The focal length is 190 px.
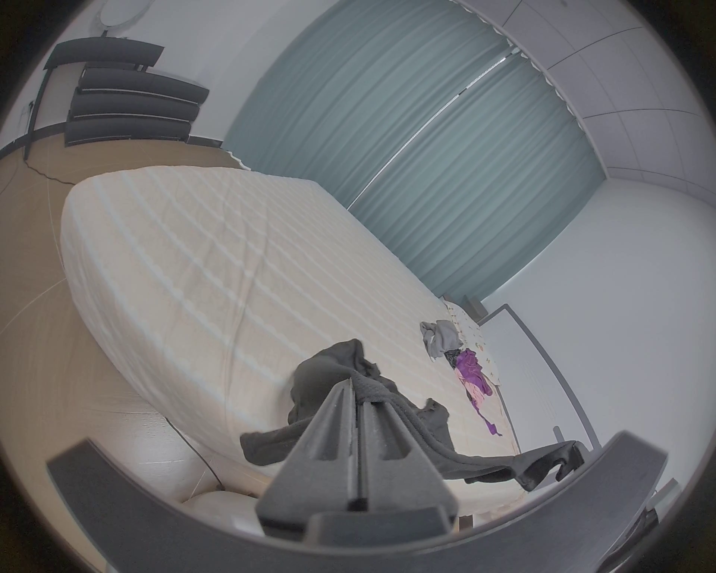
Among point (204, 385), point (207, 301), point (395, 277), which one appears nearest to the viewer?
point (204, 385)

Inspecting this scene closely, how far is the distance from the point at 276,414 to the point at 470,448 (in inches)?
26.62

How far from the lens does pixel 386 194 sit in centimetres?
161.4

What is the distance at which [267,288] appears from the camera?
398 millimetres

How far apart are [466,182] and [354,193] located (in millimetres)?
1010

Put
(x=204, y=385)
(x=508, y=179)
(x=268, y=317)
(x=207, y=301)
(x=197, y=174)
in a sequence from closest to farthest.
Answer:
1. (x=204, y=385)
2. (x=207, y=301)
3. (x=268, y=317)
4. (x=197, y=174)
5. (x=508, y=179)

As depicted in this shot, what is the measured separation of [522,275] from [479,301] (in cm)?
54.0

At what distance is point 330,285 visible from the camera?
581 mm

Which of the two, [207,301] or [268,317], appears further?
[268,317]

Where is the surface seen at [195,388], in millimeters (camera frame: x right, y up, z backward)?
(-225, -142, -199)

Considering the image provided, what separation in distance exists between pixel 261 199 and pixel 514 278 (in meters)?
2.266

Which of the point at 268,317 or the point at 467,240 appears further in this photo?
the point at 467,240

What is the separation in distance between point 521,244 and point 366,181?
164.1 cm

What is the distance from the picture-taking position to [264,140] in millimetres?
1524

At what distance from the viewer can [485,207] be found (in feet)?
4.898

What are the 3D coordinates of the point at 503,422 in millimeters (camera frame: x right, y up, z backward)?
(872, -816, -831)

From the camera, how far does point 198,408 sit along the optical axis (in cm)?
20.3

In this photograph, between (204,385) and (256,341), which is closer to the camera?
(204,385)

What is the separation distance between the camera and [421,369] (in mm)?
620

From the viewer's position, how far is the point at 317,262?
0.613m

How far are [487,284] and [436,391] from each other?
5.521 feet

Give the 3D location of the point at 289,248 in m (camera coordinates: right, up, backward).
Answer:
(-0.201, 0.112, -0.548)

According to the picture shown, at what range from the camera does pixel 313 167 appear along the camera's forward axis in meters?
1.591
